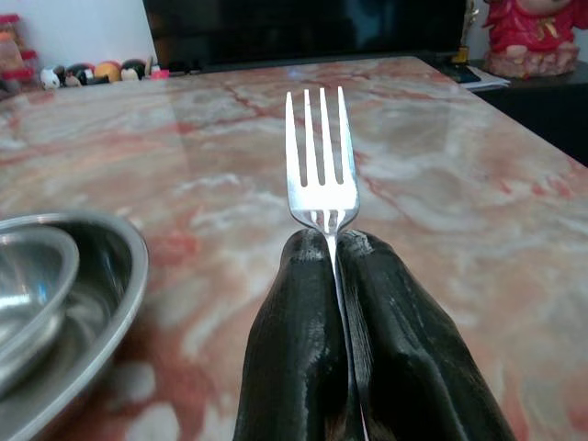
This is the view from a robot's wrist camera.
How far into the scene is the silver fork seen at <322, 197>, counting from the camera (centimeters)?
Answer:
Roughly 12.1 centimeters
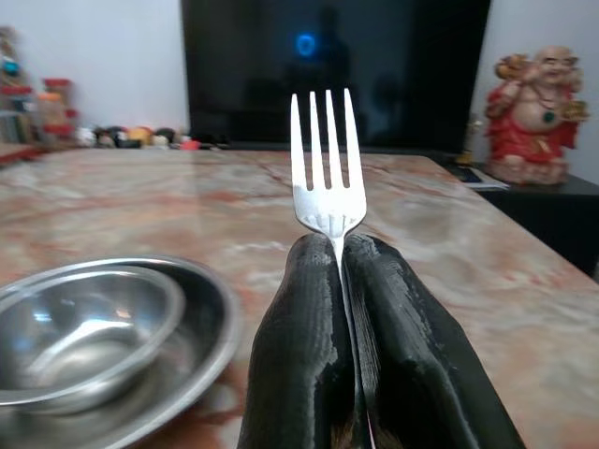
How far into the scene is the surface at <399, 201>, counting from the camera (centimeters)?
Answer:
Roughly 56.6 centimeters
